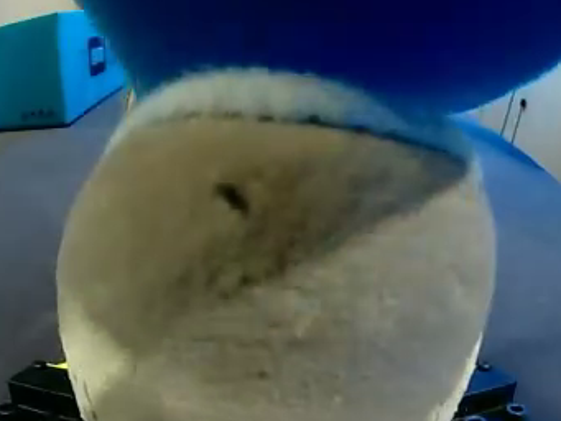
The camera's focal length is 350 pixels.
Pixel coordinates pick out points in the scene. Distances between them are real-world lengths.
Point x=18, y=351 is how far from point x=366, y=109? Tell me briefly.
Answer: About 168mm apart.
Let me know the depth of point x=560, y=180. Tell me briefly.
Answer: Maybe 2148mm.
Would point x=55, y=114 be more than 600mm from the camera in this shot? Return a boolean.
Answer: False
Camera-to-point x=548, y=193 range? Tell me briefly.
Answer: Approximately 329mm.
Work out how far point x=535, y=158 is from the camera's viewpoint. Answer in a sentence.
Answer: I'd estimate 2100mm.
